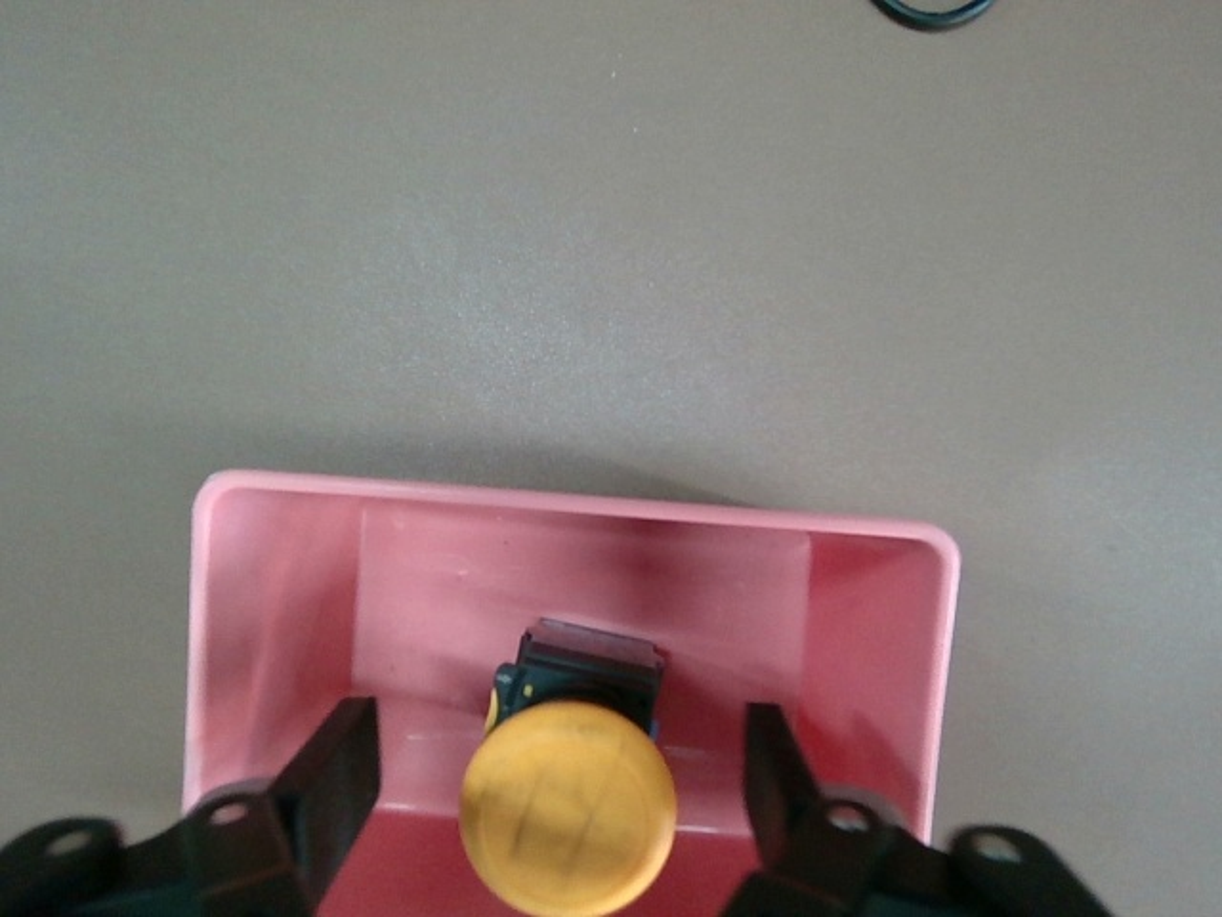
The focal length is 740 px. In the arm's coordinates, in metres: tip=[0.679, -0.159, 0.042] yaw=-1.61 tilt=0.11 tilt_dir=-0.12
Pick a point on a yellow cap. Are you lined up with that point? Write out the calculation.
Yellow cap: pixel (566, 820)
Spot straight below the gripper: (567, 730)
Offset right in the image ≈ 0.001 m
Offset up in the image ≈ -0.001 m
Image right, in the arm's axes = (cos(yaw), sin(yaw)) = (cos(-1.61), sin(-1.61)) = (-0.039, -0.999)
Image up, in the arm's axes = (-sin(yaw), cos(yaw)) = (0.999, -0.039)
Move = offset right × image right + offset up × image up = 0.001 × (-0.039, -0.999) + (-0.001) × (0.999, -0.039) = (-0.001, -0.001) m
Target = tip + move = (0.679, -0.159) + (-0.001, -0.001) = (0.678, -0.160) m
Distance to move = √((-0.001)² + (-0.001)²) = 0.001 m
Lined up (within 0.02 m)? 0.001 < 0.02, so yes
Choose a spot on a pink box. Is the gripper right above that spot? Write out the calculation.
Pink box: pixel (337, 587)
Spot straight below the gripper: (567, 730)
Offset right in the image ≈ -0.061 m
Offset up in the image ≈ 0.028 m
Image right, in the arm's axes = (cos(yaw), sin(yaw)) = (cos(-1.61), sin(-1.61)) = (-0.039, -0.999)
Image up, in the arm's axes = (-sin(yaw), cos(yaw)) = (0.999, -0.039)
Move = offset right × image right + offset up × image up = -0.061 × (-0.039, -0.999) + 0.028 × (0.999, -0.039) = (0.030, 0.060) m
Target = tip + move = (0.679, -0.159) + (0.030, 0.060) = (0.709, -0.099) m
Distance to move = √(0.030² + 0.060²) = 0.067 m
Lined up (within 0.02 m)? 0.067 ≥ 0.02, so no
